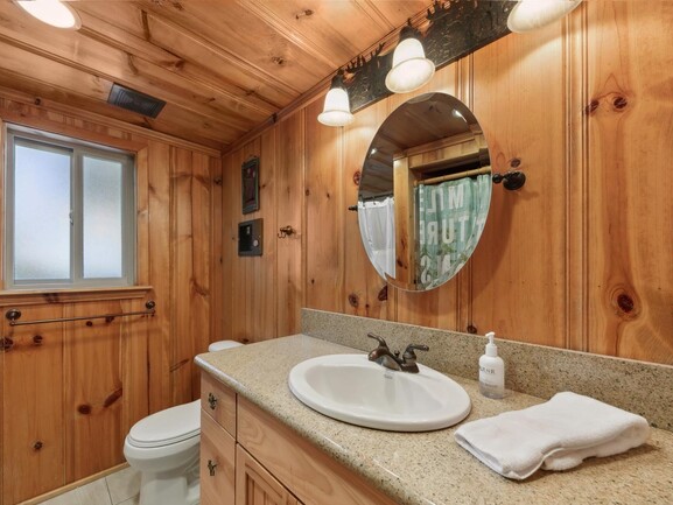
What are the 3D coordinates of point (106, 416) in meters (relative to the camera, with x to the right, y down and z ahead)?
(-1.34, 0.96, 1.66)

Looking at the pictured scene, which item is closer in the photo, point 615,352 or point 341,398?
point 615,352

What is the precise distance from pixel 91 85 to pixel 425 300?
183 cm

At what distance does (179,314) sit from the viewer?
6.53 feet

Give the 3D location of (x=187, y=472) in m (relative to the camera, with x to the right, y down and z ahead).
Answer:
(-0.76, 1.12, 1.47)

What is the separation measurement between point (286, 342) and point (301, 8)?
50.5 inches

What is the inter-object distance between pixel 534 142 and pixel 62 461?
100 inches

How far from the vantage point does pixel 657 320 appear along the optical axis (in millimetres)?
675

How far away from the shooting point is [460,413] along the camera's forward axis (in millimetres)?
657

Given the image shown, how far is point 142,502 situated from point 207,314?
107 cm

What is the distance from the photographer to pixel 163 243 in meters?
1.94

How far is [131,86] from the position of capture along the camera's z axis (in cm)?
143

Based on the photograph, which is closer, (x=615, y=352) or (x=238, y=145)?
(x=615, y=352)

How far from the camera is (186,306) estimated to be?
79.9 inches

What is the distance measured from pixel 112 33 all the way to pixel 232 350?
51.5 inches

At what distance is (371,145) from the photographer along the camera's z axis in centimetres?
122

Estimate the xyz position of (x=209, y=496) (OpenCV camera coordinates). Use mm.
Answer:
(-447, 852, 1014)

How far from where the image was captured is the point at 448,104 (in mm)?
997

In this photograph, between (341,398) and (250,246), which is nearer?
(341,398)

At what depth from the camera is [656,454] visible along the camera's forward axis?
0.56m

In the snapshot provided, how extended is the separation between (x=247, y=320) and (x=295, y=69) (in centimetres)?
146
